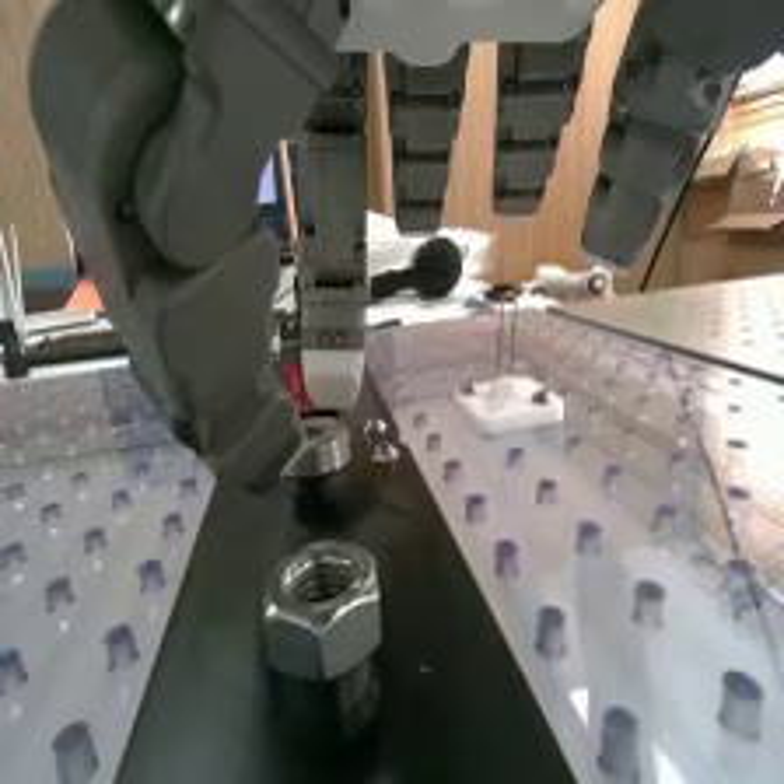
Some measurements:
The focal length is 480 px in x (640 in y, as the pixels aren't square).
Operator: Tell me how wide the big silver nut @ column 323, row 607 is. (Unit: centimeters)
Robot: Around 1.8 centimeters.
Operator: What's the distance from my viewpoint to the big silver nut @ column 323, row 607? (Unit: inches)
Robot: Around 2.9 inches.
